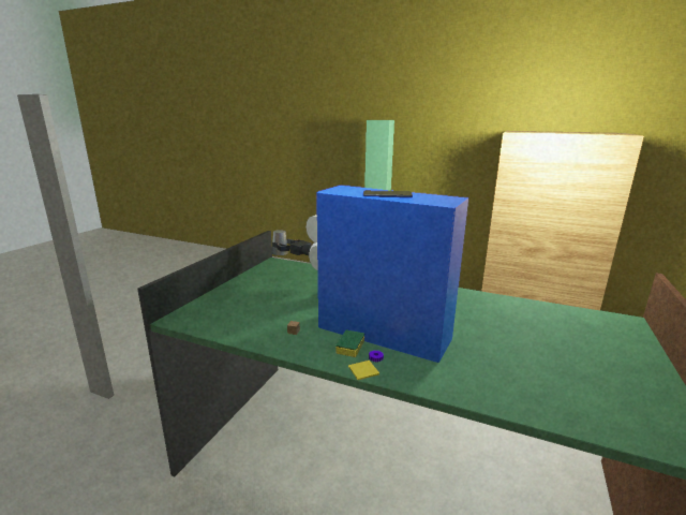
I'd like the distance from the camera to the sponge seen at (x=349, y=343).
=> 1.25 meters
Determine whether the point at (x=393, y=205) is positioned at a distance of less than 0.5 meters from the camera.
=> no
Camera-to-tile seen at (x=363, y=370) range?
=> 1.16 meters
So how far away from us is the point at (x=415, y=339) in this picture?
=> 1.23 meters
Distance of the point at (x=562, y=218) from the lens?
=> 2.55 meters
Compute the norm of the vector from the sponge seen at (x=349, y=343) to the tile seen at (x=363, y=370).
=> 0.11 meters
